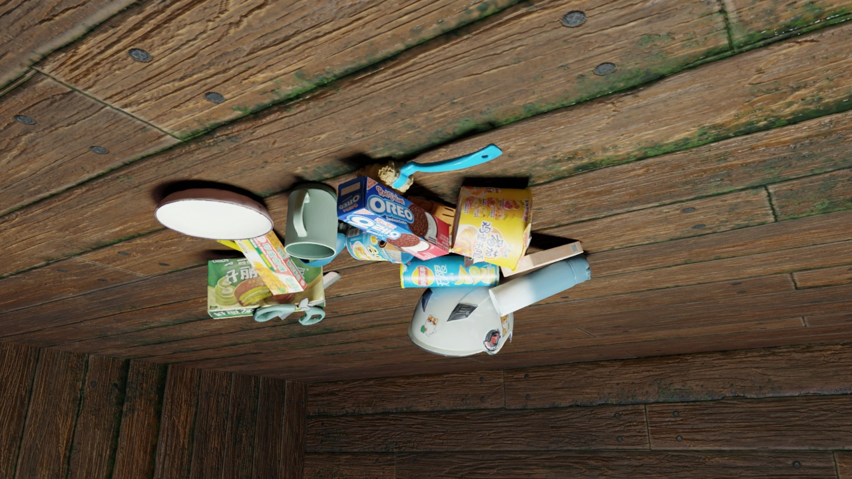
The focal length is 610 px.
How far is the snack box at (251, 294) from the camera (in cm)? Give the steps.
Edge pixels: (206, 289), (323, 283)
True size across the view ~ 24.8 cm
Size in pixels = sqrt((323 - 206)**2 + (289 - 283)**2) = 117 px
Distance = focal length * true size / size in pixels = 610 * 24.8 / 117 = 129.3 cm
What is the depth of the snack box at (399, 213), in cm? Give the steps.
Edge pixels: (338, 190), (449, 246)
True size across the view ~ 19.2 cm
Size in pixels = sqrt((449 - 338)**2 + (246 - 190)**2) = 124 px
Distance = focal length * true size / size in pixels = 610 * 19.2 / 124 = 94.5 cm
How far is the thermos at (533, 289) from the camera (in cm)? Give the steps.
Edge pixels: (492, 303), (589, 263)
True size across the view ~ 22.2 cm
Size in pixels = sqrt((589 - 492)**2 + (303 - 263)**2) = 105 px
Distance = focal length * true size / size in pixels = 610 * 22.2 / 105 = 129.0 cm
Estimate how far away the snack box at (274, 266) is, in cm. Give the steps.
Edge pixels: (234, 240), (304, 289)
True size across the view ~ 16.8 cm
Size in pixels = sqrt((304 - 234)**2 + (289 - 240)**2) = 85 px
Distance = focal length * true size / size in pixels = 610 * 16.8 / 85 = 120.6 cm
